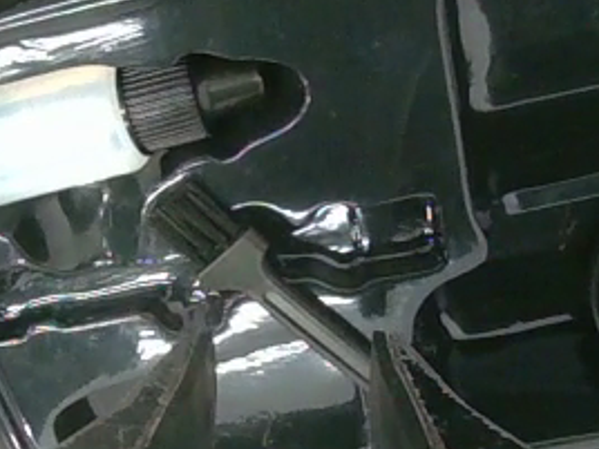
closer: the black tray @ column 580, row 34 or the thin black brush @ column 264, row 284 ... The thin black brush
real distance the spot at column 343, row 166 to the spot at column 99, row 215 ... 4cm
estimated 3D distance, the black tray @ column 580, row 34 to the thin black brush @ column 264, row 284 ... 8cm
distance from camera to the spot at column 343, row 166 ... 14cm
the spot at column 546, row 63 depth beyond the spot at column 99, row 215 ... 3cm
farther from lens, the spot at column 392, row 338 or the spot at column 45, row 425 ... The spot at column 45, row 425
